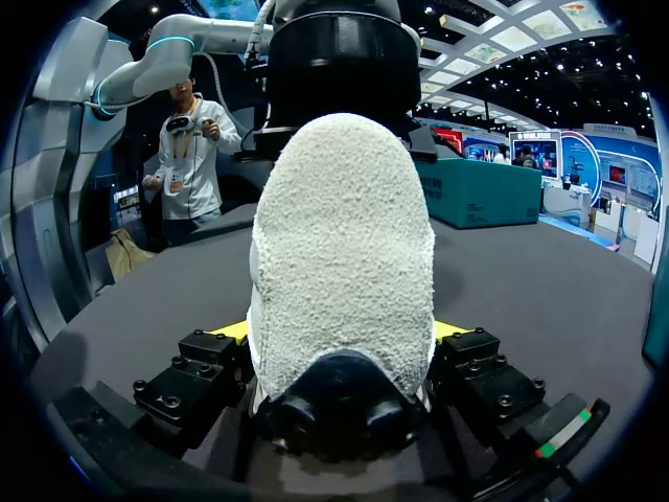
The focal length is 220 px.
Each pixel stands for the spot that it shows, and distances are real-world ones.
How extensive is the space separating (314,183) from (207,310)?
190 mm

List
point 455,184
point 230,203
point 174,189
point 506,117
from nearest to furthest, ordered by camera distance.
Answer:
point 455,184 → point 174,189 → point 230,203 → point 506,117

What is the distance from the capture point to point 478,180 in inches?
14.41

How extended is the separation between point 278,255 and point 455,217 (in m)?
0.434

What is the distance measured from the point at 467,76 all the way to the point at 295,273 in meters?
7.498

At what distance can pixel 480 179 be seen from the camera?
14.40 inches

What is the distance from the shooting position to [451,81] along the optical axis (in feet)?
15.237

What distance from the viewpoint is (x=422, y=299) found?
6.1cm

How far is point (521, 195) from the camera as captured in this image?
0.385 meters

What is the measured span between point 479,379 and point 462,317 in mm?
125

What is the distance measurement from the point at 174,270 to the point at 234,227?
25.4cm

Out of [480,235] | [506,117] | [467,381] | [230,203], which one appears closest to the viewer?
[467,381]

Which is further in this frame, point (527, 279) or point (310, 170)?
point (527, 279)

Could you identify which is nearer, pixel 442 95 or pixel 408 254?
pixel 408 254

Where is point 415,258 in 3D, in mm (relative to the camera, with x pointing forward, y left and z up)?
(62, -22, -5)

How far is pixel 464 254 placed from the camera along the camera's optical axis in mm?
281

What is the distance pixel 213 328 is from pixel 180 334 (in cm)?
3.4

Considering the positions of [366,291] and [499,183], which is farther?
[499,183]

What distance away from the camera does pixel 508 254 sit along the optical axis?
10.39 inches

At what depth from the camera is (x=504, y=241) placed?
12.51 inches

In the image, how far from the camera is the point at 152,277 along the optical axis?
242mm

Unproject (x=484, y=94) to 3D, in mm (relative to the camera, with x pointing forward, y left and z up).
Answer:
(4579, -4445, 4479)

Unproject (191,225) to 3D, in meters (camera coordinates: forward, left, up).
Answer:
(1.048, 0.827, 0.088)
